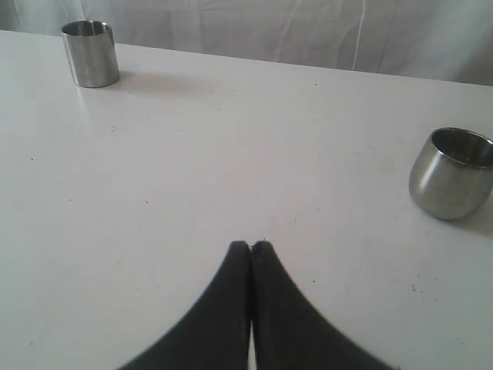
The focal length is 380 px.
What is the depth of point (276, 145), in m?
0.49
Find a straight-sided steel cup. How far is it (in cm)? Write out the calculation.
Pixel: (91, 54)
Endpoints: (85, 20), (96, 87)
Size in the image = sqrt((96 - 85)^2 + (87 - 20)^2) = 68 px
Physical size ≈ 11.1 cm
Distance = focal length * physical size / size in the image = 380 * 11.1 / 68 = 62.0 cm
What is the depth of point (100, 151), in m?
0.46
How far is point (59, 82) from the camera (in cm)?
61.1
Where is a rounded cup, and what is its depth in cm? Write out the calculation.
Pixel: (451, 173)
Endpoints: (433, 216), (475, 132)
Size in the image = sqrt((475 - 433)^2 + (216 - 132)^2) = 94 px
Physical size ≈ 9.7 cm
Distance = focal length * physical size / size in the image = 380 * 9.7 / 94 = 39.2 cm
